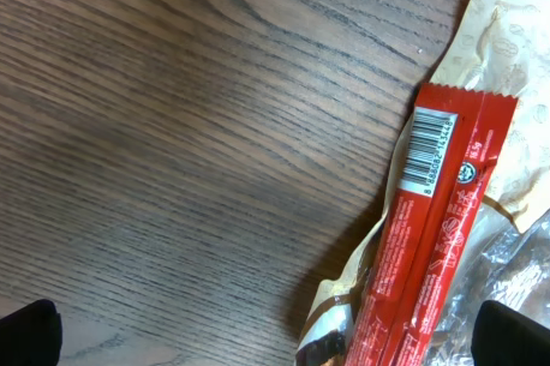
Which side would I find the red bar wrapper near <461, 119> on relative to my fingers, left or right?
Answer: right
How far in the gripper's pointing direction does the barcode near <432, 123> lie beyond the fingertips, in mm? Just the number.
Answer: 73
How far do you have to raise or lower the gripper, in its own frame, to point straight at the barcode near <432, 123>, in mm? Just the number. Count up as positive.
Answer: 28
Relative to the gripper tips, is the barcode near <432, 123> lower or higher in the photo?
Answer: higher
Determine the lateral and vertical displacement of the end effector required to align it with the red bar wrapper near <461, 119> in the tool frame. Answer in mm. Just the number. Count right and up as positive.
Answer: 75, 31
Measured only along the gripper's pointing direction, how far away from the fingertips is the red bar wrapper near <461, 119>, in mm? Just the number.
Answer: 69
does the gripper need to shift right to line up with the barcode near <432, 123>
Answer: yes
